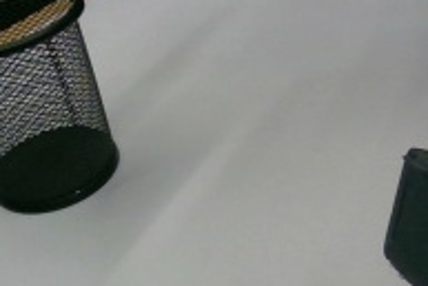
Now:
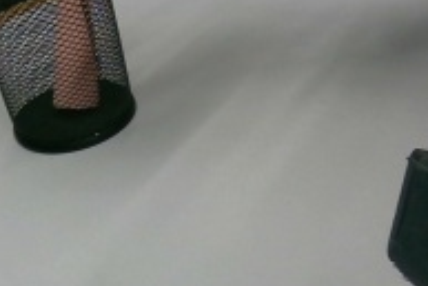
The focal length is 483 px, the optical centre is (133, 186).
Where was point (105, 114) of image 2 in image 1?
[85, 168]
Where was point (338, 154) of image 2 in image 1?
[335, 211]
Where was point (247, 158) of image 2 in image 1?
[238, 217]
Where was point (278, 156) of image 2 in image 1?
[271, 214]
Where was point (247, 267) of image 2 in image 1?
out of view
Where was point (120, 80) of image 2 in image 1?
[100, 127]
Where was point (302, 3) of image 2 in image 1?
[289, 33]
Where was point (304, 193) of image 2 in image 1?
[301, 261]
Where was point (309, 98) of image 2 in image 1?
[301, 144]
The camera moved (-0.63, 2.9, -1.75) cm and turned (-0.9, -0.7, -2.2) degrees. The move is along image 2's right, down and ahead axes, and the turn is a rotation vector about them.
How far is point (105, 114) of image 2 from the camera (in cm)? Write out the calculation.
Match in image 1: (85, 168)
Lens distortion: small
Corrected for the turn = (85, 168) rotated by (0.9, 0.7, 2.2) degrees = (92, 159)
Parallax in y = 159 - 114 = 45 px
Pixels from centre = 159 - 186 = -27 px
Depth = (focal length * move down - pixels from centre * move ahead) / parallax = (483 * 2.9 - (-27) * (-1.75)) / 45 = (1400.7 - 47.25) / 45 = 1353.45 / 45 = 30.1 cm
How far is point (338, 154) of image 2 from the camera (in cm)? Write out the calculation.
Match in image 1: (335, 211)
Lens distortion: small
Corrected for the turn = (335, 211) rotated by (0.9, 0.7, 2.2) degrees = (341, 211)
Parallax in y = 211 - 154 = 57 px
Pixels from centre = 211 - 186 = 25 px
Depth = (focal length * move down - pixels from centre * move ahead) / parallax = (483 * 2.9 - 25 * (-1.75)) / 57 = (1400.7 - (-43.75)) / 57 = 1444.45 / 57 = 25.3 cm
